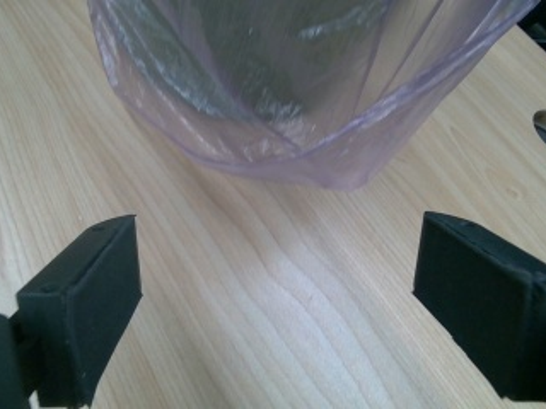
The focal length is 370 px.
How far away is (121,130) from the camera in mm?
198

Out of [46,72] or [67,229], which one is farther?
[46,72]

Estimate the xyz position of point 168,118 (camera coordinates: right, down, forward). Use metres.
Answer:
(-0.058, -0.047, 0.200)

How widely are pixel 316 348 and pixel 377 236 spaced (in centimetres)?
7.7

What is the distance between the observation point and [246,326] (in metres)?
0.17

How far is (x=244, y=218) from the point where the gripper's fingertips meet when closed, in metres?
0.09

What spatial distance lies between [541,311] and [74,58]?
0.24 m

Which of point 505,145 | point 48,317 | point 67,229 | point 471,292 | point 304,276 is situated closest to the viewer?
point 48,317

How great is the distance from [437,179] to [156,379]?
0.21m

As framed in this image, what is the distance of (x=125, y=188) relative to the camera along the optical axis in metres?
0.18

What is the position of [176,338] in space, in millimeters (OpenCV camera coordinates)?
(-43, 60, 162)

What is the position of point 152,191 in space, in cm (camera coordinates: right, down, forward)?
(-6.3, -0.7, 18.9)

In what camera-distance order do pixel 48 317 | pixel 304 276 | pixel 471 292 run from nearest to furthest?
1. pixel 48 317
2. pixel 471 292
3. pixel 304 276

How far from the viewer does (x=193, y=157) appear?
0.20 meters

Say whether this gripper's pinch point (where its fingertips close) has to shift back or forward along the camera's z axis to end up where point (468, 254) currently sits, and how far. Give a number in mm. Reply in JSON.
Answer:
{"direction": "back", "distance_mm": 33}

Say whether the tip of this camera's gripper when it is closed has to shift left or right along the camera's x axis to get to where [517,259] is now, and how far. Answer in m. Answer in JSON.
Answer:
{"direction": "right", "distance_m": 0.046}

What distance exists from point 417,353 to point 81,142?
20.6cm

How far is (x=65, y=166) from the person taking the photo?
180 millimetres

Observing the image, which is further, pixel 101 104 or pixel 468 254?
pixel 101 104

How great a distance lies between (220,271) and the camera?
0.597 ft

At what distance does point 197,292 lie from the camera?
174mm

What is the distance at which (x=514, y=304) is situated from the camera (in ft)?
0.22

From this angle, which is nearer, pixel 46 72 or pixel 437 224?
pixel 437 224

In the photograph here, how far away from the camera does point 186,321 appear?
0.548ft

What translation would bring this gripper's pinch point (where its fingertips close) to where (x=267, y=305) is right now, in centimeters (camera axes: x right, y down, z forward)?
(-0.3, 4.3, 6.9)

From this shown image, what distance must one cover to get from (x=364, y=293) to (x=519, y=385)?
134 mm

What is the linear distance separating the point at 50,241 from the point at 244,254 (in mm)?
92
